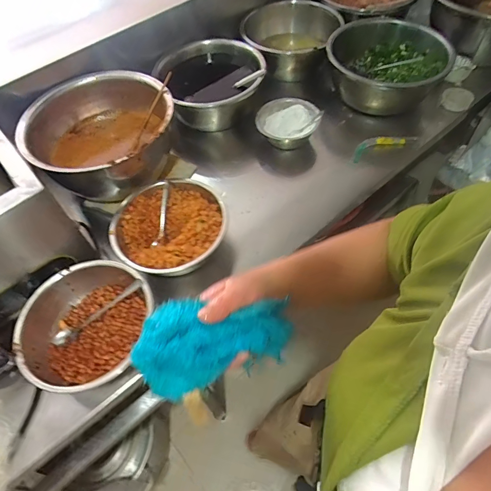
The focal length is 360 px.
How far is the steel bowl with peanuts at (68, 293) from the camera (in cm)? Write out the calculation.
Edge pixels: (20, 311), (152, 311)
Physical size: about 22.4 cm
Size in pixels = 152 - 20 = 132 px
Depth = focal length * physical size / size in pixels = 360 * 22.4 / 132 = 61.1 cm
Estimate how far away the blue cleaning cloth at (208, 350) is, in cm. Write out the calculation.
Edge pixels: (132, 365), (286, 303)
Physical size: about 16.0 cm
Size in pixels = sqrt((286 - 132)^2 + (365 - 303)^2) = 166 px
Depth = focal length * physical size / size in pixels = 360 * 16.0 / 166 = 34.7 cm
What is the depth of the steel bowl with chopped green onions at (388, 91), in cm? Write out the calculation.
Edge pixels: (326, 56), (456, 56)
Physical size: about 31.5 cm
Size in pixels = 456 - 326 = 130 px
Depth = focal length * physical size / size in pixels = 360 * 31.5 / 130 = 87.2 cm
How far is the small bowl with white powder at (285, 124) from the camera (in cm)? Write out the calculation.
Edge pixels: (255, 121), (321, 121)
Physical size: about 15.6 cm
Size in pixels = 321 - 255 = 66 px
Depth = focal length * physical size / size in pixels = 360 * 15.6 / 66 = 85.1 cm
